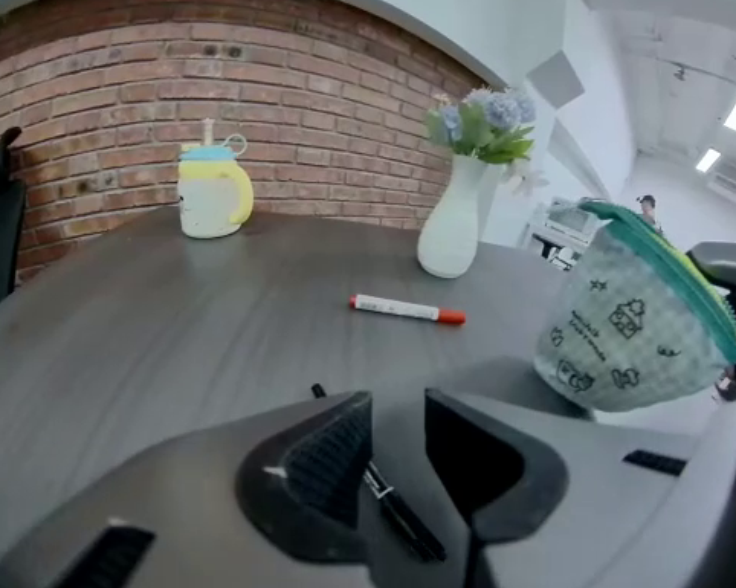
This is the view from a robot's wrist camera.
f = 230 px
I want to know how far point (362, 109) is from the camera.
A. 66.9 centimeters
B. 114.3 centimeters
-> A
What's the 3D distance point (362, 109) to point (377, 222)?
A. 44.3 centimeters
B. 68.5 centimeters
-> A
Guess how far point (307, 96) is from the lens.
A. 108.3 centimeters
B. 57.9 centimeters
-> B
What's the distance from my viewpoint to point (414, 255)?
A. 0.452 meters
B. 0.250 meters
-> A
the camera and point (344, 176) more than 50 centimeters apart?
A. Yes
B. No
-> A
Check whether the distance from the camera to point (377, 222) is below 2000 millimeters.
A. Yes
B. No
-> A
